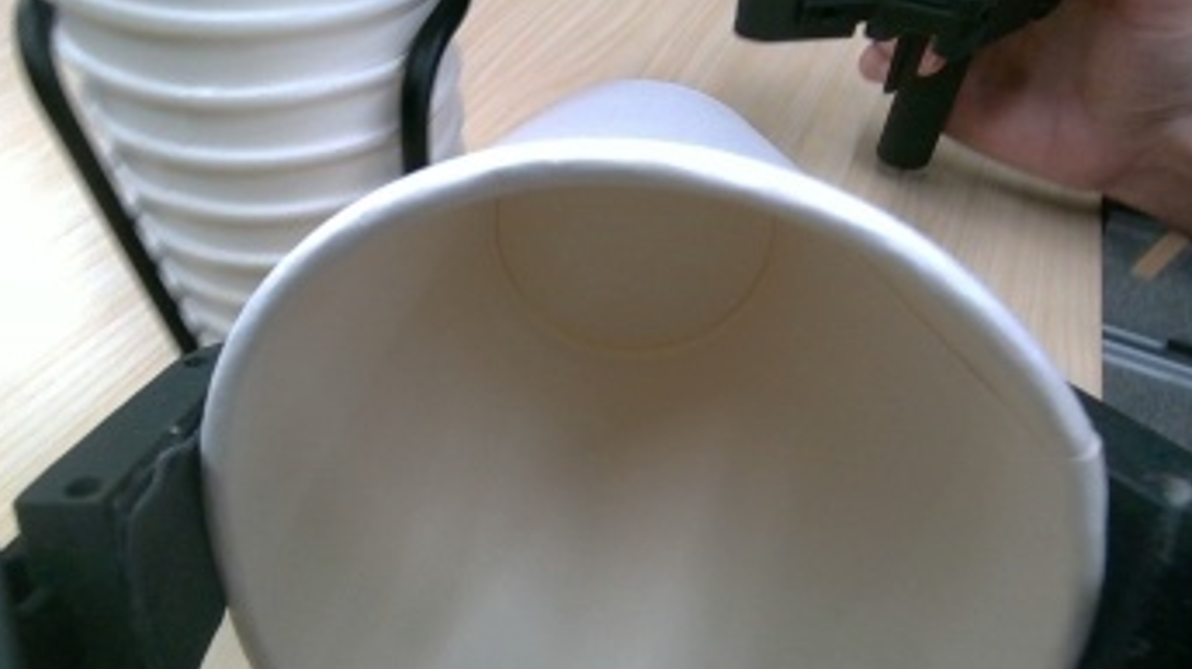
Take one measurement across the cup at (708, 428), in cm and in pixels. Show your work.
Actual size: about 7.5 cm
Edges: (206, 428), (1089, 428)
Size in pixels = 1089 - 206 = 883 px
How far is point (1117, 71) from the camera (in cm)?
28.5
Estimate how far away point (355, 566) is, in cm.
8.9
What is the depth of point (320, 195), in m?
0.17
